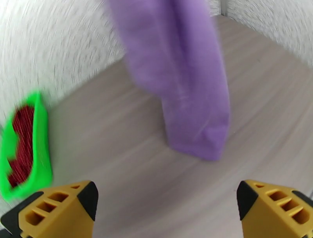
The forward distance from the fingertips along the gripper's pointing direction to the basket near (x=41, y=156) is 7.2 in.
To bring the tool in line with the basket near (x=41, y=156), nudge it left.
